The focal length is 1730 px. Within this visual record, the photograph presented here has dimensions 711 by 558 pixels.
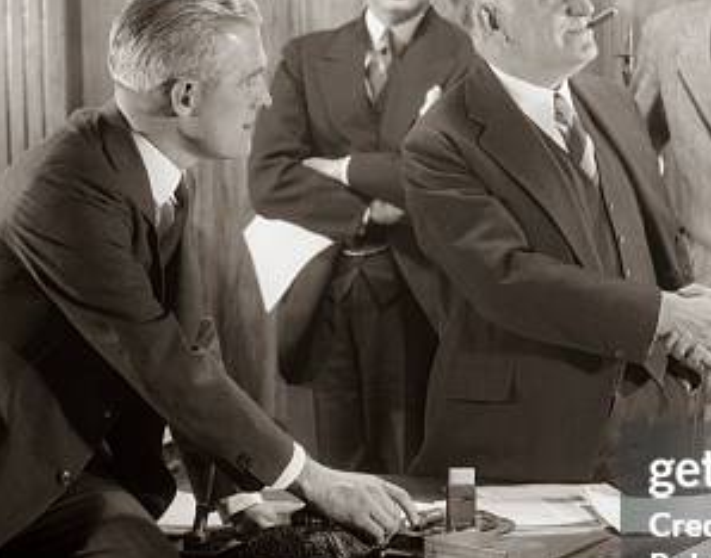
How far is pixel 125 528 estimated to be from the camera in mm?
2862

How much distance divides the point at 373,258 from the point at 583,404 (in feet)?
2.21

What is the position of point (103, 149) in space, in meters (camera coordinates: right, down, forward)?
(-0.43, -0.22, 3.04)

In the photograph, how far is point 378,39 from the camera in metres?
4.38

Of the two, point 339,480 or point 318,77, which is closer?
point 339,480

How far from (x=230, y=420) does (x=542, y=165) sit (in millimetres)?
1368

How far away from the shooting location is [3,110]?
496 centimetres

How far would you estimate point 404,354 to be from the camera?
4.36 meters

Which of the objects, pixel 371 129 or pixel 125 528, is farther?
pixel 371 129

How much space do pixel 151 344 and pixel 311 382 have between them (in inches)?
63.4

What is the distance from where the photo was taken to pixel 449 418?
14.0 feet

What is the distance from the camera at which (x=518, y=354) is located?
4.17 m

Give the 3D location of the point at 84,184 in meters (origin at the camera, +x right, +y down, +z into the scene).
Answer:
(-0.46, -0.16, 2.99)

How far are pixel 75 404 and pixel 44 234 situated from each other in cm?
30

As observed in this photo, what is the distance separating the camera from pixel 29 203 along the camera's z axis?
3.00 meters

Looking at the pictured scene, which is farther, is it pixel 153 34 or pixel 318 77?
pixel 318 77

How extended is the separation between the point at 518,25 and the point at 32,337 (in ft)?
5.58

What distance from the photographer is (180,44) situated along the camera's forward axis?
10.3 feet

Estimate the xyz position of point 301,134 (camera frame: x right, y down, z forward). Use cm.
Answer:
(-14, -37, 446)

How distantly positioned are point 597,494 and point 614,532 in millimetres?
225

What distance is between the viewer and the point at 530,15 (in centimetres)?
423
